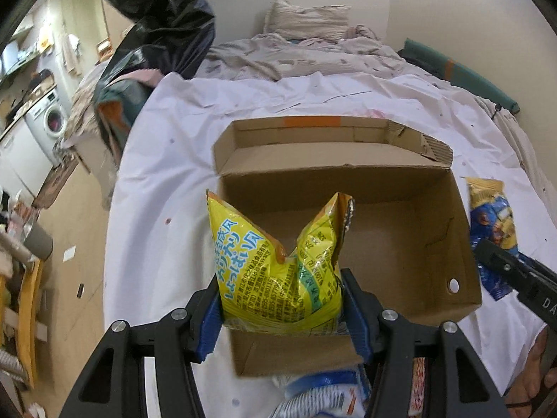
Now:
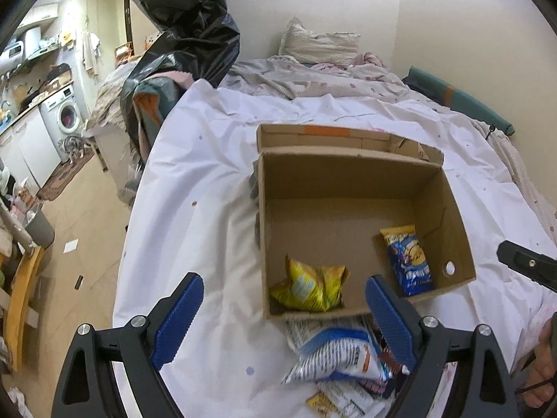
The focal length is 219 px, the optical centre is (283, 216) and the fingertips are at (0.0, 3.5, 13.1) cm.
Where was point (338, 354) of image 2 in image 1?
[320, 402]
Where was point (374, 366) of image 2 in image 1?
[359, 409]
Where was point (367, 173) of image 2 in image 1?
[359, 181]
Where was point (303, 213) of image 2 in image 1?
[286, 229]
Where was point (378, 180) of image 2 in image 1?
[373, 187]
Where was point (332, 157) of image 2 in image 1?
[312, 170]
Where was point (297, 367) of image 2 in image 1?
[280, 409]
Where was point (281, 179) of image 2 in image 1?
[253, 196]
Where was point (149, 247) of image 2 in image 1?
[128, 273]
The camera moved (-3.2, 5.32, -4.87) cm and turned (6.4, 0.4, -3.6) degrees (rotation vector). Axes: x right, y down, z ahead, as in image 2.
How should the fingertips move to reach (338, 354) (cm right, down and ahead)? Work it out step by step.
Same point in image 1: (320, 402)
Lens distortion: too large to triangulate
Depth ≈ 17.5 cm
Right of the camera ≈ 5.2 cm
Down from the camera ≈ 13.2 cm
From the fingertips = (right, down, depth) − fingertips = (5.2, 13.2, 17.5) − (0.0, 3.5, 13.1) = (5.2, 9.7, 4.4) cm
Between the fingers? no
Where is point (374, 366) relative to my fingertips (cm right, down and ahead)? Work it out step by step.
Same point in image 1: (359, 409)
Lens distortion: too large to triangulate
Depth ≈ 16.5 cm
Right of the camera ≈ 8.9 cm
Down from the camera ≈ 14.8 cm
From the fingertips = (right, down, depth) − fingertips = (8.9, 14.8, 16.5) − (0.0, 3.5, 13.1) = (8.9, 11.3, 3.4) cm
Between the fingers? no
